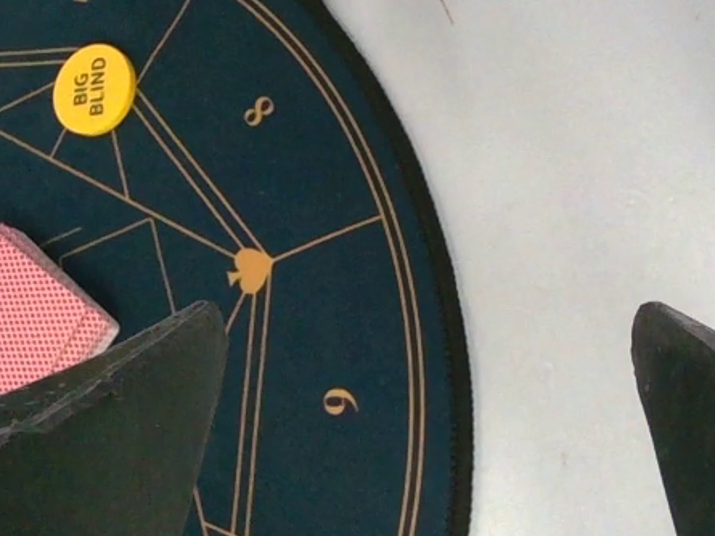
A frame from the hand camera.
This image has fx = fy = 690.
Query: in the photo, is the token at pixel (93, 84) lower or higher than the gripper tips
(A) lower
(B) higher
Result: (B) higher
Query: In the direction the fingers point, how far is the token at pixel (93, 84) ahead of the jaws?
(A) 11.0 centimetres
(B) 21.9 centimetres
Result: (B) 21.9 centimetres
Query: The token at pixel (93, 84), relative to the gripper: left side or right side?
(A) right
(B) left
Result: (B) left
